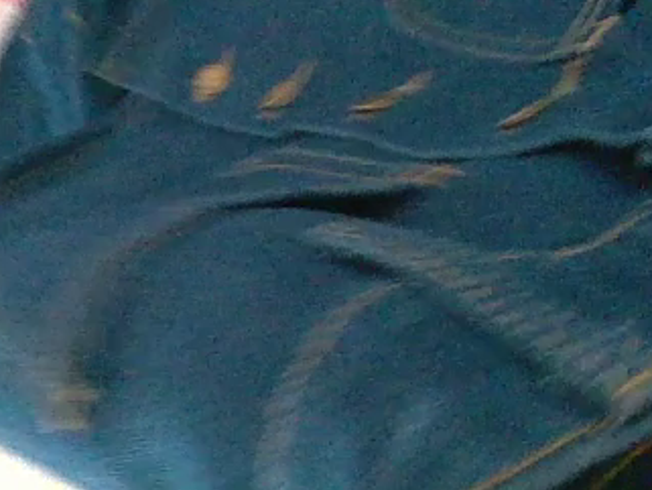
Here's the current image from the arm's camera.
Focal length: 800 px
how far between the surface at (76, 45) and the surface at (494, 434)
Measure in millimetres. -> 524 mm.
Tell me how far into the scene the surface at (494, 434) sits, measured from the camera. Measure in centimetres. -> 8.4 cm.
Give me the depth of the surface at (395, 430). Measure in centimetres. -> 8.8 cm.
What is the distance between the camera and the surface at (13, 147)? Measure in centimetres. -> 63.5 cm.
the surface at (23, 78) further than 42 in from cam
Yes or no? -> No.
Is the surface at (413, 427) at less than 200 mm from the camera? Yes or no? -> Yes.
